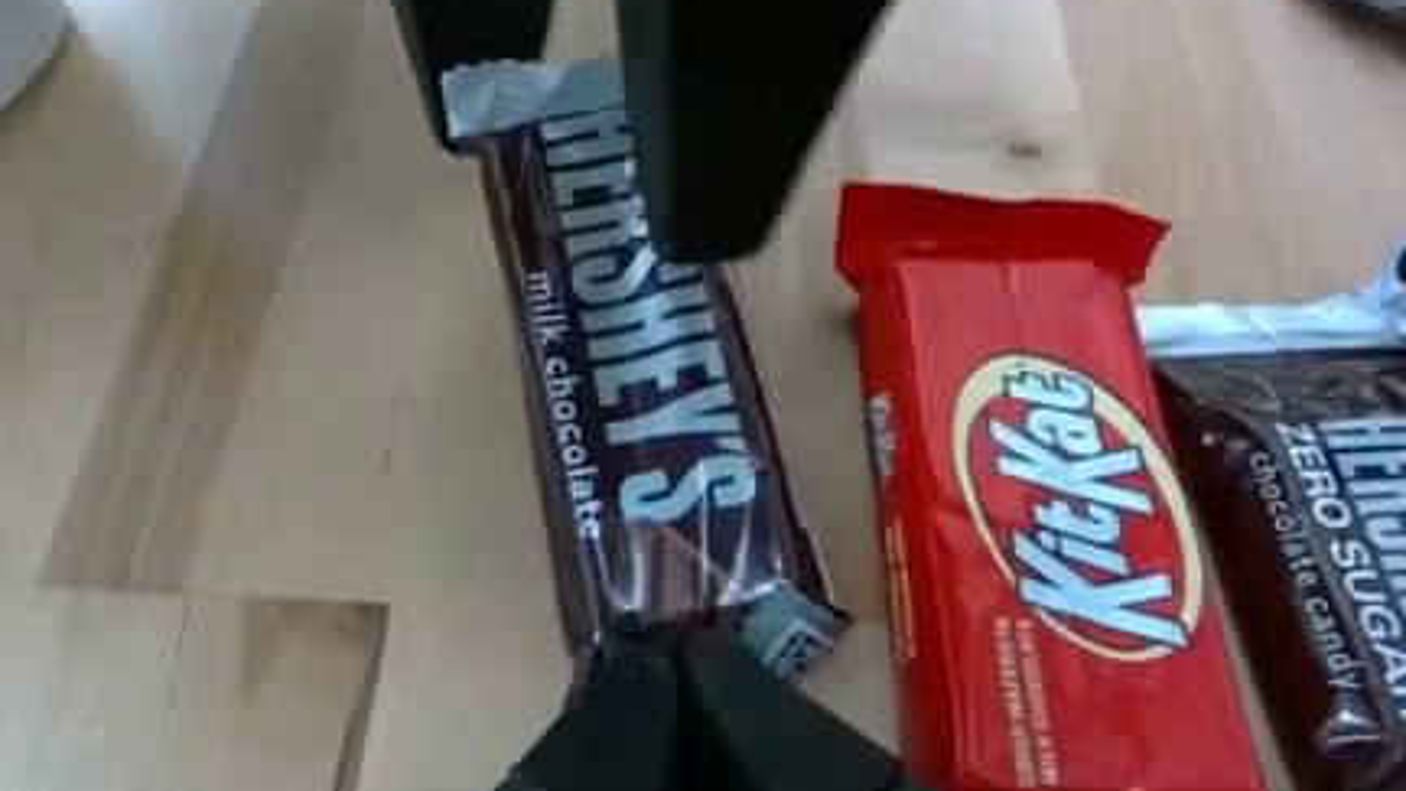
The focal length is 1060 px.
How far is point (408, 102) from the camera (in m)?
0.153
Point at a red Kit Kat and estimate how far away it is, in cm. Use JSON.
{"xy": [1075, 717], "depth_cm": 9.5}
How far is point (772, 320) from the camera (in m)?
0.129
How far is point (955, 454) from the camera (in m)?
0.109
